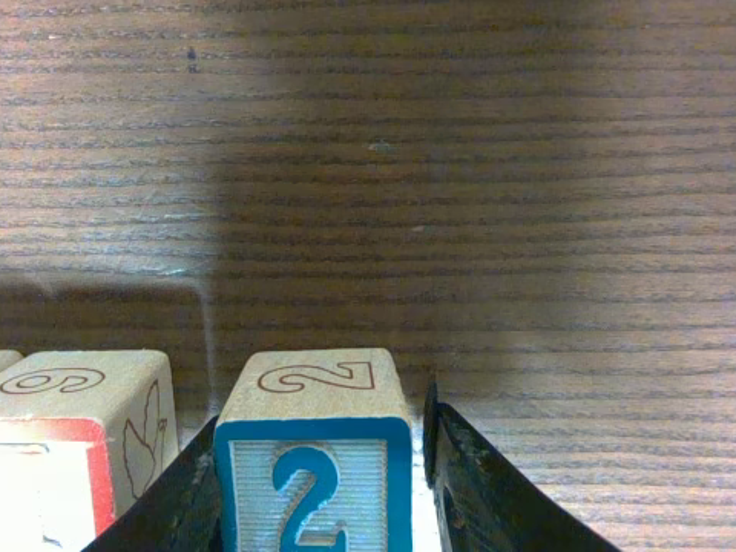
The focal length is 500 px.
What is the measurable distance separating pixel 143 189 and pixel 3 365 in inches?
1.76

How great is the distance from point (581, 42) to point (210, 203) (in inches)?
2.96

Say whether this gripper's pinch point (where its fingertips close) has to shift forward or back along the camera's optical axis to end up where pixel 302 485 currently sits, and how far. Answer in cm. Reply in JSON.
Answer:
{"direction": "back", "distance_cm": 2.0}

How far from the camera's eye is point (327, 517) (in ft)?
0.250

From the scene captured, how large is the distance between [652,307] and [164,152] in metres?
0.101

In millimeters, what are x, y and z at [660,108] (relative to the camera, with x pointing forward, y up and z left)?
(97, 31, -54)

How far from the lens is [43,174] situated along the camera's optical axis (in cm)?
9.2

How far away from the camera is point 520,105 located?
0.095m

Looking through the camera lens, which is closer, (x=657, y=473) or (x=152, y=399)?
(x=152, y=399)

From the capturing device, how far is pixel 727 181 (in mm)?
101

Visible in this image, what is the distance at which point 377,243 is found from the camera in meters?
0.099

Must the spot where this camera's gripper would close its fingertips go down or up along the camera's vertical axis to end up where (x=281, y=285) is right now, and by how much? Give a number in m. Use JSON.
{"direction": "up", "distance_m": 0.032}

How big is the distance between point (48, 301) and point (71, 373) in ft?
0.063

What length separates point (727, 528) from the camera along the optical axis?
116 mm

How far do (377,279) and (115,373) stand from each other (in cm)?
5.3

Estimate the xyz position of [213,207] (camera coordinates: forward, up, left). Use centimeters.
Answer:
(9.5, 1.3, 3.0)

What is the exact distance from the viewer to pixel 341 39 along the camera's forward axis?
3.58 inches

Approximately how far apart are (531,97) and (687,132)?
1.21 inches

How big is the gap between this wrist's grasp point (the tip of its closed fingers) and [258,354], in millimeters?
23

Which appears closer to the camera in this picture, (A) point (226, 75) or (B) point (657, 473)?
(A) point (226, 75)

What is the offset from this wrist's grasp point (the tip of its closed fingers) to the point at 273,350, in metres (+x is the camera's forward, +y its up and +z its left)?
(0.007, 0.019, 0.010)

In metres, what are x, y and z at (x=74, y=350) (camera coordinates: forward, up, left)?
(0.099, -0.016, 0.062)

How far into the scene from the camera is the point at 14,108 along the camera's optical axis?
0.292 feet

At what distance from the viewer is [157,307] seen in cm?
9.8
